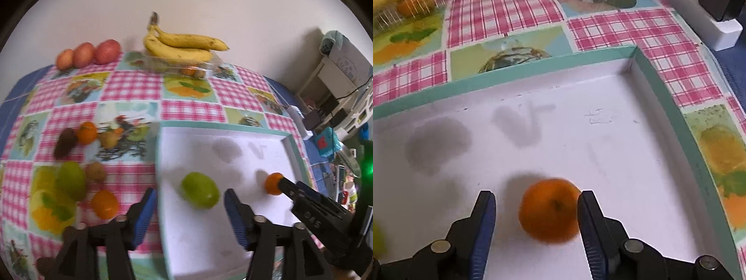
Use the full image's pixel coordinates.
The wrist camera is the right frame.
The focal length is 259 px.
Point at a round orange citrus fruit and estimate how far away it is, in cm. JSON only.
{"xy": [551, 210], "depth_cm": 13.4}
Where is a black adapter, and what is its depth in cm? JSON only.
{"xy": [719, 11], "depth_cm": 20.1}
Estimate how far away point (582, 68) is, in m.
0.202
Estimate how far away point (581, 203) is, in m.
0.111
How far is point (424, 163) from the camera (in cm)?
18.9
